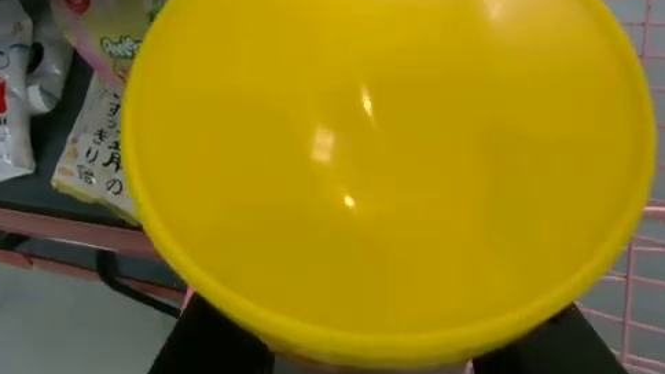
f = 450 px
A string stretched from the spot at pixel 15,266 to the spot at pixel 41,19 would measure 79.4 cm.
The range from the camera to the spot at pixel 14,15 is 53.0 cm.
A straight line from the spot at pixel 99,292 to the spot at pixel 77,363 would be 16.1 cm long.
